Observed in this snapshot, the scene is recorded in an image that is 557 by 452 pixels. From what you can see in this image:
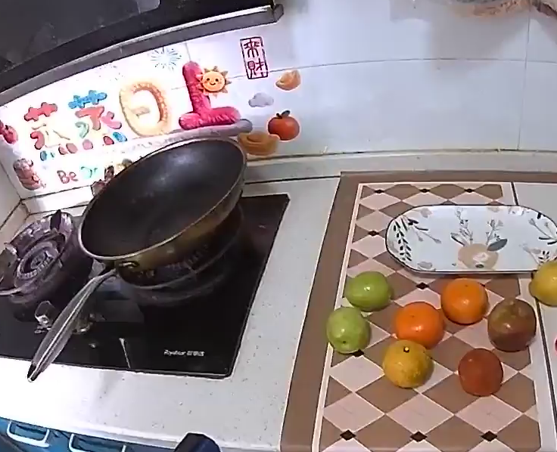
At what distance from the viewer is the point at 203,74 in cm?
85.4

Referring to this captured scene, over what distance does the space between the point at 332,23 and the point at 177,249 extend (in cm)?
43.9

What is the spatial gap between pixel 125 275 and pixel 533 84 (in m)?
0.756

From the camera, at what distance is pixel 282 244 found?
2.618 ft

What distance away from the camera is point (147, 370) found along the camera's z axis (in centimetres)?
65.6

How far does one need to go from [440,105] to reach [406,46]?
5.10 inches

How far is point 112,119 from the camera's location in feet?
3.166

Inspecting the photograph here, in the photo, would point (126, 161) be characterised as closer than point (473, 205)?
No

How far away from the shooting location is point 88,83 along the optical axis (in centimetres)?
91.3

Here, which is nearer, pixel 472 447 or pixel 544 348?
pixel 472 447

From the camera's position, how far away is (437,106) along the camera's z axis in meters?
0.785

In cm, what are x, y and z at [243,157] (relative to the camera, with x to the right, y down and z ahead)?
(-5.9, -11.0, 74.4)

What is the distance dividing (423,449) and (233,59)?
710 mm

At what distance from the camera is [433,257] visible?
67.5cm

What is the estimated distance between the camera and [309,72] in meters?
0.805

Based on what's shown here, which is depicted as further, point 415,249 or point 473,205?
point 473,205

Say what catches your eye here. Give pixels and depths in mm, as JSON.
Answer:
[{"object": "reddish fruit", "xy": [480, 372], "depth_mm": 475}, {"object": "frying pan", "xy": [162, 199], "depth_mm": 857}, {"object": "yellow fruit", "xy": [552, 283], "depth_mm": 533}, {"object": "checkered runner", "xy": [428, 437], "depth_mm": 468}, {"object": "empty oval plate", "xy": [474, 239], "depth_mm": 687}, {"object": "dark apple", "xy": [512, 323], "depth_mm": 502}]

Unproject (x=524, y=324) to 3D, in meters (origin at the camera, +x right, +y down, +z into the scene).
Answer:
(0.296, 0.117, 0.498)
